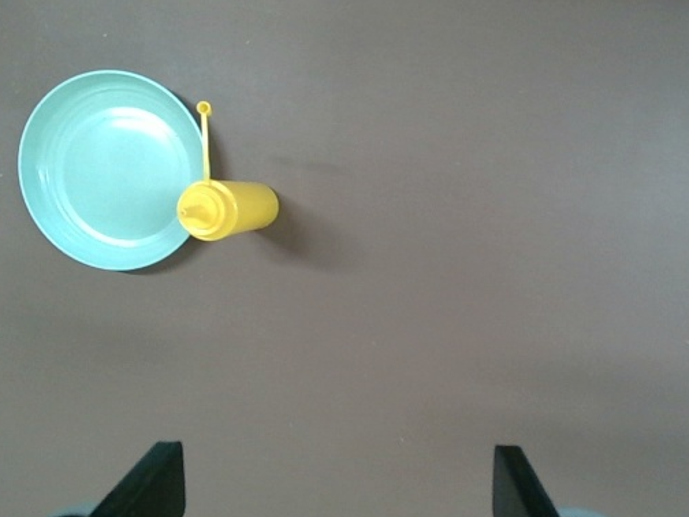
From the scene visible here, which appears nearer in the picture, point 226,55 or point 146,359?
point 226,55

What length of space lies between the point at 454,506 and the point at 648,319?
286 mm

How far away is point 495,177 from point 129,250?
383 millimetres

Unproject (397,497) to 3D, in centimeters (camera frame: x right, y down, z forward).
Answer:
(5.8, 26.1, 57.1)

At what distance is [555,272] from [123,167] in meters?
0.456

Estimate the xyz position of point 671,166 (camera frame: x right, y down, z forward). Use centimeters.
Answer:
(32.3, -9.1, 50.0)

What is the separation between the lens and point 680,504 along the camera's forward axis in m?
0.535

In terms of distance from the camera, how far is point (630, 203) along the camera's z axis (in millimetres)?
509

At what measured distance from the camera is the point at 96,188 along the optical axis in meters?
0.565

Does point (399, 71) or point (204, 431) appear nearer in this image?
point (399, 71)

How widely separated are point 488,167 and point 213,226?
27.5 centimetres

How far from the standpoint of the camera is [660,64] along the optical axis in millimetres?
492

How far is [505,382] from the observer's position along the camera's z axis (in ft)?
1.780

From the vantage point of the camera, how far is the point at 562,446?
0.543 meters

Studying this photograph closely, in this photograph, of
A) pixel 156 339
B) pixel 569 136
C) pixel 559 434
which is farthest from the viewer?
pixel 156 339

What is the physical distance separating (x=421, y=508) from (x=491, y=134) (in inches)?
15.89

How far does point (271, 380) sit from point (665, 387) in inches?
16.28

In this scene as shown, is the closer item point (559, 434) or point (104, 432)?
point (559, 434)

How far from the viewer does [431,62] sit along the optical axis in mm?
517

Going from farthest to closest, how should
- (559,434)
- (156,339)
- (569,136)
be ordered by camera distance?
(156,339)
(559,434)
(569,136)

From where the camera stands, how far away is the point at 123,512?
118 millimetres

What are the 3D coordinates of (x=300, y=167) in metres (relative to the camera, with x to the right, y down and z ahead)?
(-0.045, -0.092, 0.544)

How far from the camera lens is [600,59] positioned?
1.634 feet
